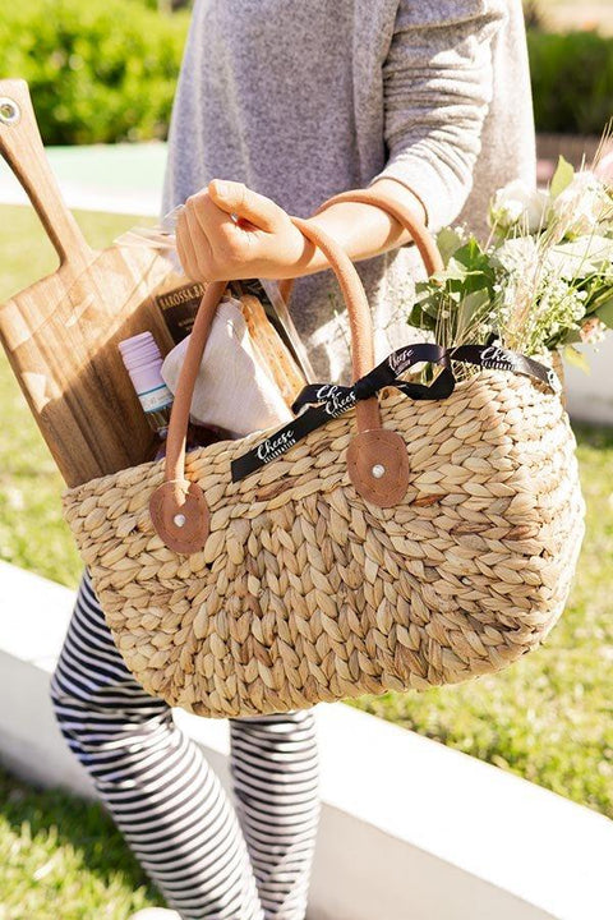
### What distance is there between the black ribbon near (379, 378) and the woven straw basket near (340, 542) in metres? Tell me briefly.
Close to 0.14 m.

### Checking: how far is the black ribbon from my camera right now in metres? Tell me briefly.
Somewhere near 1.34 m.

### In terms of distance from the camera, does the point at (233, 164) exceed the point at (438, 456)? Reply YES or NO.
YES

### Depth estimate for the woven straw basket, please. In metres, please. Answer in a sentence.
I'd estimate 1.37 m.

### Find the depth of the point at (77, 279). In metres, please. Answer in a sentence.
The point at (77, 279) sits about 1.52 m away.

